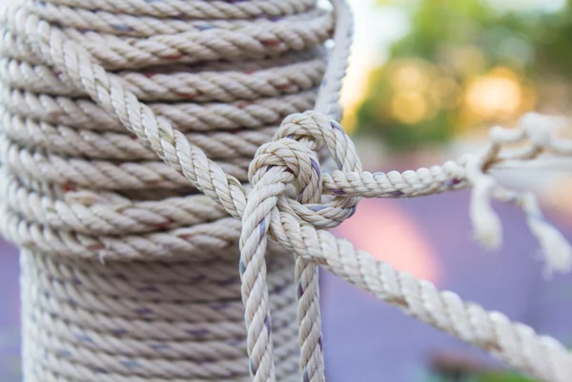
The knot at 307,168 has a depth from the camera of 0.51 meters.
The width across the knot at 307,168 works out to 0.05 meters.
